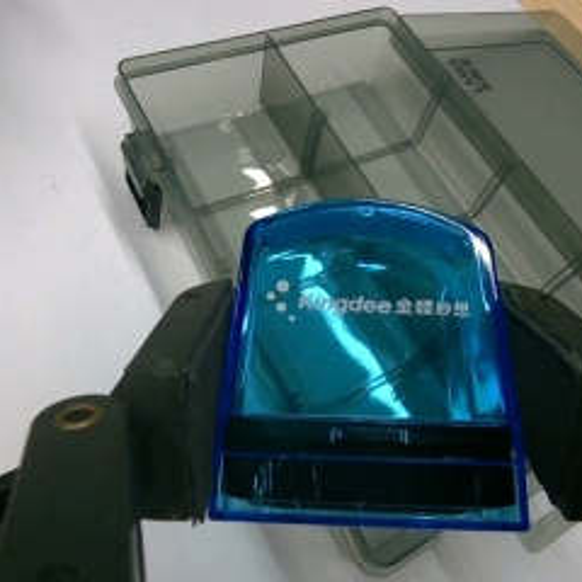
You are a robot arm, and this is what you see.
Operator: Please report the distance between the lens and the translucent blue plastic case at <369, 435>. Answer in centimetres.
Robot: 7 centimeters
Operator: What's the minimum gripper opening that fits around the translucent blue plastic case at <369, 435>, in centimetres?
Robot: 4 centimeters
